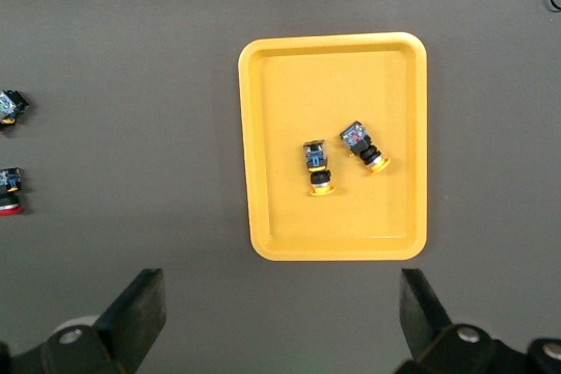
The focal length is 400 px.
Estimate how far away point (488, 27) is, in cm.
56.7
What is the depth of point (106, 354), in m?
0.10
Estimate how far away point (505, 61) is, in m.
0.57
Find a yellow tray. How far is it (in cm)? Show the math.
Location: (305, 87)
Edge pixels: (332, 37), (335, 259)
Span in the image = sqrt((335 - 332)**2 + (259 - 37)**2) = 222 px
Real span ~ 33.5 cm
Depth = focal length * real span / span in the image = 400 * 33.5 / 222 = 60.4 cm
